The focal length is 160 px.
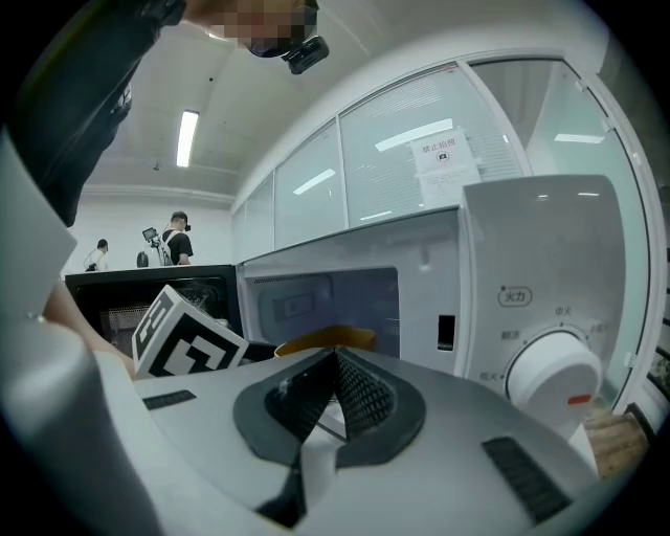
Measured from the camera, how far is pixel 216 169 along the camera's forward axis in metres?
2.378

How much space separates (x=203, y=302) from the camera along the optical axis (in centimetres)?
23.7

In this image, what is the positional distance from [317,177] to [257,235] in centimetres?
137.8

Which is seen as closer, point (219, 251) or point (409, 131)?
point (409, 131)

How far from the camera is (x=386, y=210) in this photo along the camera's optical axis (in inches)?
35.30

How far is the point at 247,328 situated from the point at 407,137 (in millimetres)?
1199

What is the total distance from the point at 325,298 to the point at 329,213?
35.62 inches

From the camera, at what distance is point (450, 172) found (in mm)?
636

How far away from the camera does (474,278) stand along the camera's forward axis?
6.8 cm

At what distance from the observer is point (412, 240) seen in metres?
0.092

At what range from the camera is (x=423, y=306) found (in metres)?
0.092

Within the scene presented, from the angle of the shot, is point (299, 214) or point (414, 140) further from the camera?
point (299, 214)

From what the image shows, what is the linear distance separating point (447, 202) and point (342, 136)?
3.222ft

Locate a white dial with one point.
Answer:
(550,376)

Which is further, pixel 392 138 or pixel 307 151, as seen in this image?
pixel 307 151

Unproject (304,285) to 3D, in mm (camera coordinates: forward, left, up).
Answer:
(418, 86, -44)

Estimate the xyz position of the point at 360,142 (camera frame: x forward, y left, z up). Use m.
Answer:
(0.970, -0.178, 0.919)

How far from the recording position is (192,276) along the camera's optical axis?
21.6 centimetres
